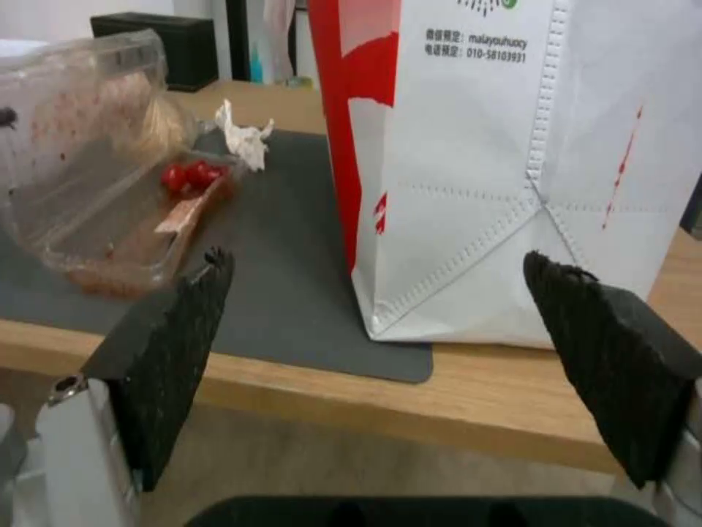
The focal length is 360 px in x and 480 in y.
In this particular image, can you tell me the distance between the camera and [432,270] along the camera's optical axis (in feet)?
0.81

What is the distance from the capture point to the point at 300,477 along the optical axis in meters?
1.01

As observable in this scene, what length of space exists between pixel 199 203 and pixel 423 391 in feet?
0.86

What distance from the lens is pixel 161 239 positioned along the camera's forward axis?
34.5 centimetres

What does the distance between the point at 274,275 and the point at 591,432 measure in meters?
0.26

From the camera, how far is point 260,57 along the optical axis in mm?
1081

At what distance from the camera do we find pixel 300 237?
36.7 cm

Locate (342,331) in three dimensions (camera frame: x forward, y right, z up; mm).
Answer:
(281, -8, -40)

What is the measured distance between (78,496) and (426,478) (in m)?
1.10

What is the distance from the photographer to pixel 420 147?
22.1 centimetres

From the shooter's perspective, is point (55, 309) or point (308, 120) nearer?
point (55, 309)

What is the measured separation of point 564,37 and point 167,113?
439 millimetres

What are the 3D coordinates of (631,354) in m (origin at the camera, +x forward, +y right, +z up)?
(0.080, 0.063, -0.015)

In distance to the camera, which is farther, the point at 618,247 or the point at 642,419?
the point at 618,247

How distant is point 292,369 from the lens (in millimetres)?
255

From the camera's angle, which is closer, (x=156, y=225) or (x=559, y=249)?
(x=559, y=249)

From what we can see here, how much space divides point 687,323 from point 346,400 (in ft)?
1.01

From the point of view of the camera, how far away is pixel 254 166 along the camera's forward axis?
18.35 inches

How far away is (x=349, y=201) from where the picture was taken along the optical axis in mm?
269

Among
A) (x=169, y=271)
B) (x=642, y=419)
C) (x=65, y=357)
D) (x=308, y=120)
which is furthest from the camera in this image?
(x=308, y=120)

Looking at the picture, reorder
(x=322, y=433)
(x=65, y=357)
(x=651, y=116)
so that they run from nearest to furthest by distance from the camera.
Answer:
(x=651, y=116) → (x=65, y=357) → (x=322, y=433)

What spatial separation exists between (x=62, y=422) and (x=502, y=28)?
0.22 metres

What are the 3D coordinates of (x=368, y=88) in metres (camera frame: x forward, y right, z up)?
(0.223, 0.010, 0.082)
